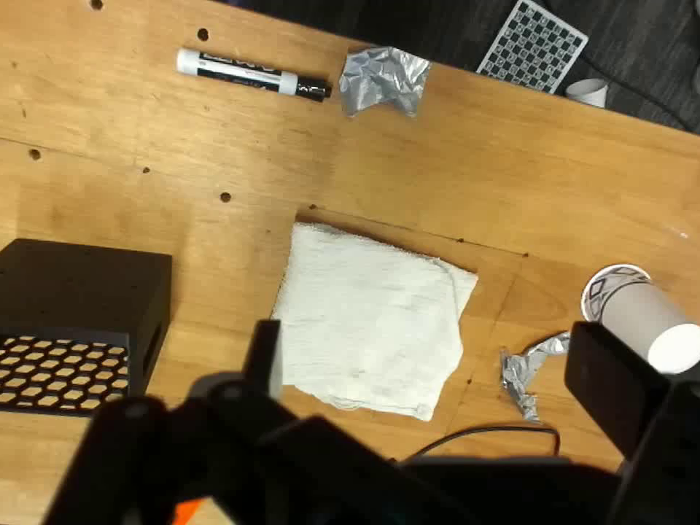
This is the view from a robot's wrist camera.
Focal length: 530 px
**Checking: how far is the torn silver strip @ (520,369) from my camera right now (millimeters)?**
I'd say 571 millimeters.

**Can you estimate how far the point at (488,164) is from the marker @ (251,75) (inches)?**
I'd say 8.6 inches.

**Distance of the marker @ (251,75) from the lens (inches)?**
Roughly 16.2 inches.

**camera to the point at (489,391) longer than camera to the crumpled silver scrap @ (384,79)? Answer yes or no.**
Yes.

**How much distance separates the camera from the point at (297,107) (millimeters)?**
It's 441 millimeters away.

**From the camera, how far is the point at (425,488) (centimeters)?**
Its depth is about 7.8 centimeters.

